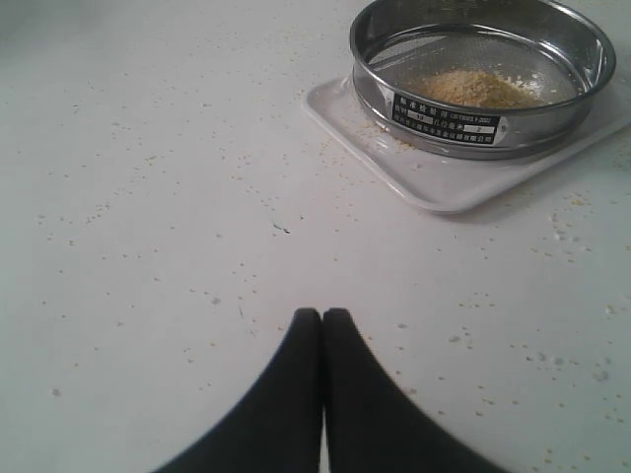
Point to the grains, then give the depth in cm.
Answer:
[475, 88], 37.6 cm

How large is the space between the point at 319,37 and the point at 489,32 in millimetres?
169

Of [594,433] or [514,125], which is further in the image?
[514,125]

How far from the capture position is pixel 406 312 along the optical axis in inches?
10.50

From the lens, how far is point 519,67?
1.415 ft

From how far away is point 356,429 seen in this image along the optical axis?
0.225 ft

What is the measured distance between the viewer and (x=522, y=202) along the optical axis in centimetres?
33.1

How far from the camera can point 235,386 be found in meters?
0.24

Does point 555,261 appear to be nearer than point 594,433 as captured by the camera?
No

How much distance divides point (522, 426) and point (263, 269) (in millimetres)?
156

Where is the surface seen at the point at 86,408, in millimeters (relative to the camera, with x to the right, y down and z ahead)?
(-107, 91, 231)

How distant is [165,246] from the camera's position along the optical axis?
310 millimetres

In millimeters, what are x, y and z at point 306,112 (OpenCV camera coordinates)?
(-6, -85, 407)

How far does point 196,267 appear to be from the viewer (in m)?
0.29

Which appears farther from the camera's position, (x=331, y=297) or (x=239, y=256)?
(x=239, y=256)

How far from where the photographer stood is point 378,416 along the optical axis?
0.07 metres

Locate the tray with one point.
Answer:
(444, 181)

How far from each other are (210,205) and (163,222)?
33 millimetres

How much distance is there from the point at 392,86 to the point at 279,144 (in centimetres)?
10.0
